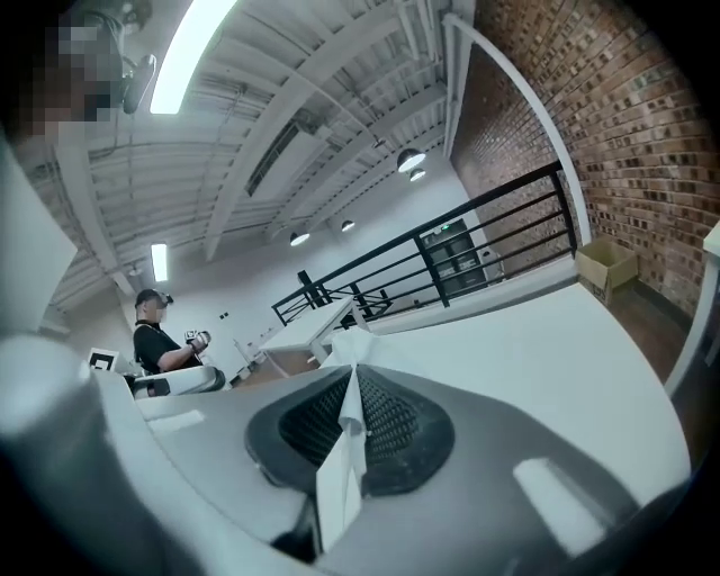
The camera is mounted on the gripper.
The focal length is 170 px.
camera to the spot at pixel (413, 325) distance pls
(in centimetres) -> about 176.3 cm
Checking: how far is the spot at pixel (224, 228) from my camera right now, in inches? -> about 113.4 in
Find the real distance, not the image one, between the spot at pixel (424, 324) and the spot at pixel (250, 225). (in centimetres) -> about 412.7 cm
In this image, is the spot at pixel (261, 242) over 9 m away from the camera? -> nope
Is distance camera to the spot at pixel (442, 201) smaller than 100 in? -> nope
